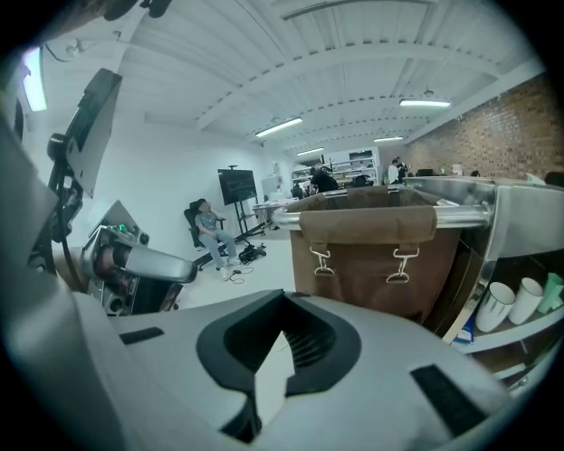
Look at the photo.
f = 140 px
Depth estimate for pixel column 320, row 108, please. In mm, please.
Depth: 2652 mm.

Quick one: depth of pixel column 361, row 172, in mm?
Depth: 3982 mm.

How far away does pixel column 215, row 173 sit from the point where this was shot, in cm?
Depth: 286.0 cm.

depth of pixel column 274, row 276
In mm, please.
Looks like 1953 mm.

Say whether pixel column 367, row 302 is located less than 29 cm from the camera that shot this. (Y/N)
Y

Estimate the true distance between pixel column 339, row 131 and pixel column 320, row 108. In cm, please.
They're about 144.6 cm apart.

